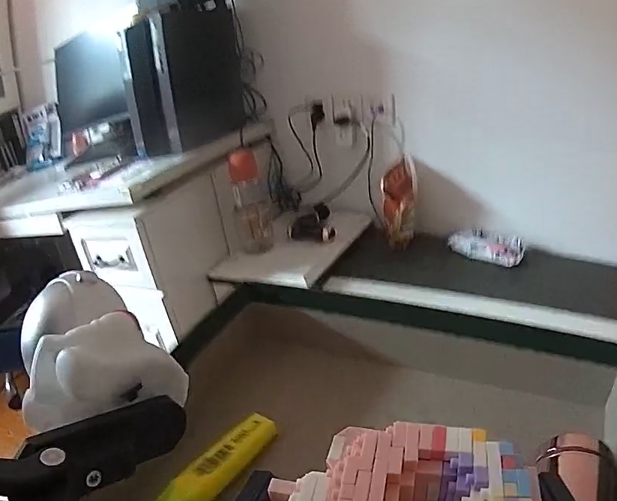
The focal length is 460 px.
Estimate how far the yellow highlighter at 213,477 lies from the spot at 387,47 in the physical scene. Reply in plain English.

I'd say 110.5cm.

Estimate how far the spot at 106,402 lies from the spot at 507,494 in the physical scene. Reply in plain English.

I'd say 10.9cm.

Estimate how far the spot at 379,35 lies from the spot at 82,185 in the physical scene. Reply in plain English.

I'd say 82.3cm.

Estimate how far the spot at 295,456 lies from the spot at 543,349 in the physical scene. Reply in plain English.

I'd say 17.1cm.

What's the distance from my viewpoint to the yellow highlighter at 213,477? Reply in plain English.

The depth is 24.0cm.

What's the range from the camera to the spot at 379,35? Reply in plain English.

That's 109.5cm.

